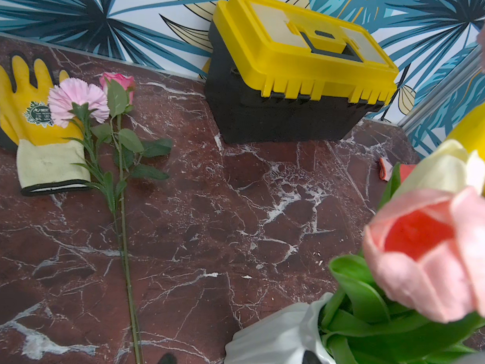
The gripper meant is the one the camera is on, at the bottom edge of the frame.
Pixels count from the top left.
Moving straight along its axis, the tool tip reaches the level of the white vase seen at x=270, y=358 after nine centimetres.
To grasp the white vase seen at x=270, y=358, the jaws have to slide right.
